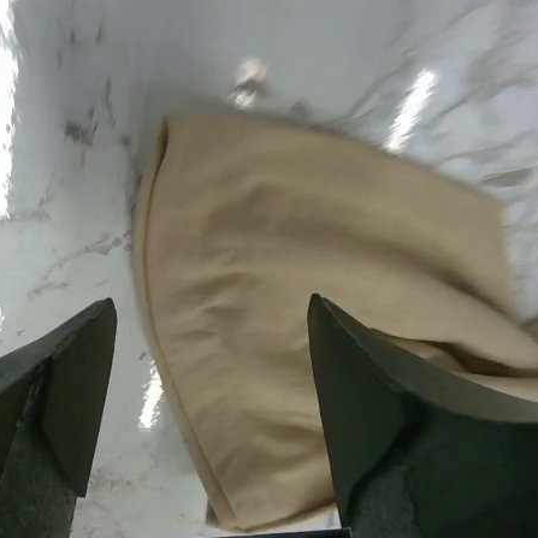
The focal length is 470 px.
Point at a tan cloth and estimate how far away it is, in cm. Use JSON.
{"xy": [262, 216], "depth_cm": 19.6}
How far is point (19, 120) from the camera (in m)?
0.156
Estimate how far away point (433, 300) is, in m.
0.220
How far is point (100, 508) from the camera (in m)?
0.289
